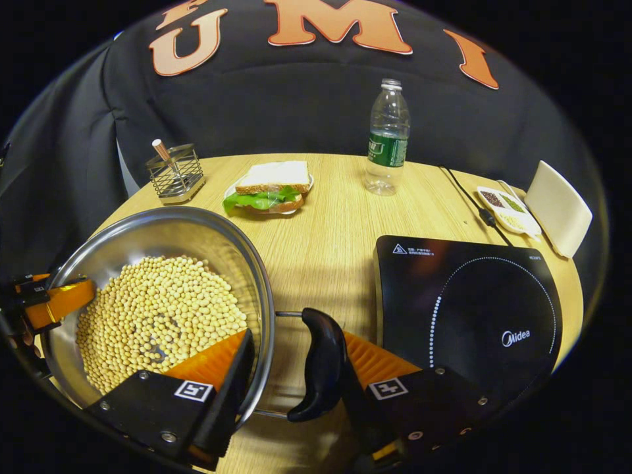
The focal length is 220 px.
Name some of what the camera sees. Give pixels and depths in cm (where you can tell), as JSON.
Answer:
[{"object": "white box", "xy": [557, 207]}, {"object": "plate", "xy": [310, 184]}, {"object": "induction cooktop", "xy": [465, 309]}, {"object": "wooden table", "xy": [340, 217], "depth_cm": 30.1}, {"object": "wire utensil holder", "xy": [176, 172]}, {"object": "pot", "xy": [155, 263], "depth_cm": 18.2}]

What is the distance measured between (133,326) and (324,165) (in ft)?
1.547

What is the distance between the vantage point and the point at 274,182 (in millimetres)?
284

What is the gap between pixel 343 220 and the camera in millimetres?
295

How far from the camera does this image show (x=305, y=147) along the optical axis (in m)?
0.540

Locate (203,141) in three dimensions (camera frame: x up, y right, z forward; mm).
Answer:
(339, -333, 510)

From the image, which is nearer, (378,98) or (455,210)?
(378,98)

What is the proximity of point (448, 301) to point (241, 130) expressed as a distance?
0.614 metres

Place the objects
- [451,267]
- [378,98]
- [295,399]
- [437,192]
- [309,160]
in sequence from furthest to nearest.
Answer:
[309,160] → [437,192] → [378,98] → [451,267] → [295,399]

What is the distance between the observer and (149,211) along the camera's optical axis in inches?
6.60

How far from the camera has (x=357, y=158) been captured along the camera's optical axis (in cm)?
48.6

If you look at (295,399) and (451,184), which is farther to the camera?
(451,184)

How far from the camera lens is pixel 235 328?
15.2 cm

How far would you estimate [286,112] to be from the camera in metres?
0.455

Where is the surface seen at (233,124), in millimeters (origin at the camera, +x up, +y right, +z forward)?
(360, -216, 470)

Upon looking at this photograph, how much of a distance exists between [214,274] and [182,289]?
0.040 m

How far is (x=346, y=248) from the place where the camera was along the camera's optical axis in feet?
0.834

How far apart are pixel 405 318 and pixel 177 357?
18.9cm
